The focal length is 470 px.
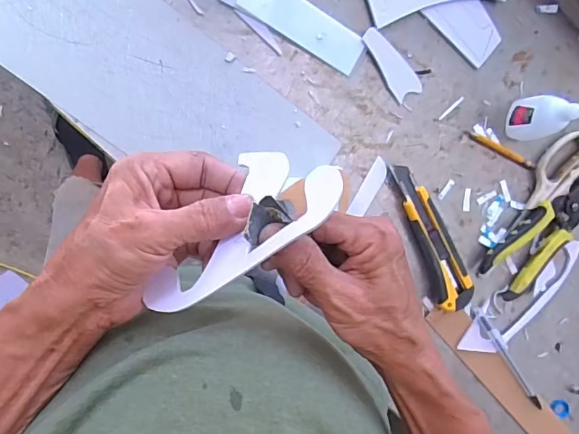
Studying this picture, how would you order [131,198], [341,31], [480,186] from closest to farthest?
[131,198] → [341,31] → [480,186]

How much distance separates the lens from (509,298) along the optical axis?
1.795 ft

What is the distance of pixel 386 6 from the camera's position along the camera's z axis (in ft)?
1.619

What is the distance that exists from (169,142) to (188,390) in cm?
27.2

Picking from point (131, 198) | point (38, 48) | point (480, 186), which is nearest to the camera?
point (131, 198)

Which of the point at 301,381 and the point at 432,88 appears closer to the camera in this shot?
the point at 301,381

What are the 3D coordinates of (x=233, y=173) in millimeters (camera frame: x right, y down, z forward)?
(-35, -27, 289)

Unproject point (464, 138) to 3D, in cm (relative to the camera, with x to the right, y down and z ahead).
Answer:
(18.7, -8.5, 52.8)

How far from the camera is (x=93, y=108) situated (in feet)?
1.442

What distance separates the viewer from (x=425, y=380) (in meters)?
0.297

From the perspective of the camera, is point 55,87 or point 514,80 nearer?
point 55,87

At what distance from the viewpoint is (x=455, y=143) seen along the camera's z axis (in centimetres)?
52.6

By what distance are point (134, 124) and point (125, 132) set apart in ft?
0.039

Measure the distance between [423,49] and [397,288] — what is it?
321 millimetres

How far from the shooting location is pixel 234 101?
46.5 centimetres

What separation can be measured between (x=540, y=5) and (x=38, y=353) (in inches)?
22.93

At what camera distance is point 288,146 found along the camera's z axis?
0.483 metres

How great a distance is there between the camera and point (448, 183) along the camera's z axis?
1.735 ft

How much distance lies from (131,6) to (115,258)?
30.1 centimetres

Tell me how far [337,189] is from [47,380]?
7.82 inches

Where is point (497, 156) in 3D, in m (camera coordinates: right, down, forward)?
(0.226, -0.066, 0.539)

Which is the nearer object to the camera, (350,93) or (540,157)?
(350,93)

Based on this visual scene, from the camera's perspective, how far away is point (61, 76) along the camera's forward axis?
430 mm
